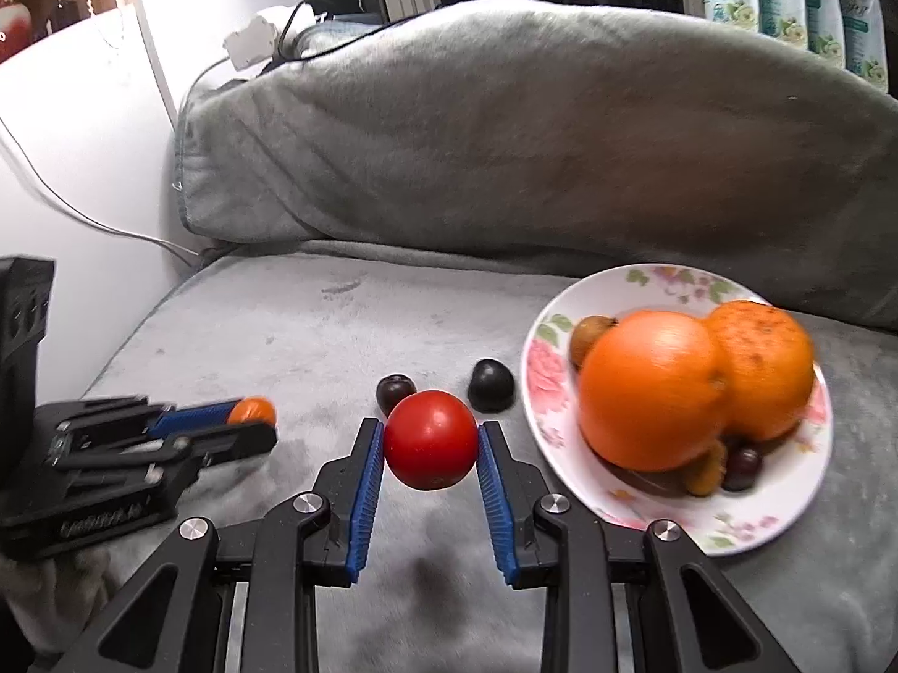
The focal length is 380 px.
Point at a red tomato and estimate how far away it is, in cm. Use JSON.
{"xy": [432, 434], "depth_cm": 10.9}
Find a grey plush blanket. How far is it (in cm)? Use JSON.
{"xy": [428, 651], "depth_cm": 11.3}
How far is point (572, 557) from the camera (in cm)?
6.0
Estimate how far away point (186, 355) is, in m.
0.296
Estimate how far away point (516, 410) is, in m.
0.197
